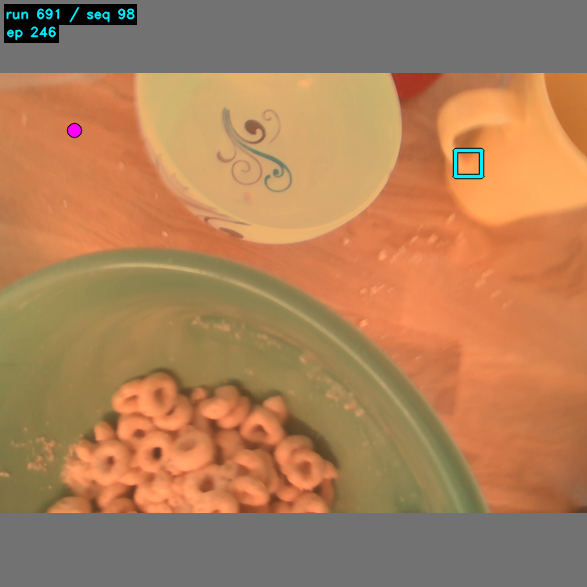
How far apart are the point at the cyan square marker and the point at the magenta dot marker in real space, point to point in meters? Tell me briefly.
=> roughly 0.234 m
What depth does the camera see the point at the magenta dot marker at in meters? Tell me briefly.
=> Estimated at 0.321 m.
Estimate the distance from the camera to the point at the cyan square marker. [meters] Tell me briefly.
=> About 0.344 m.
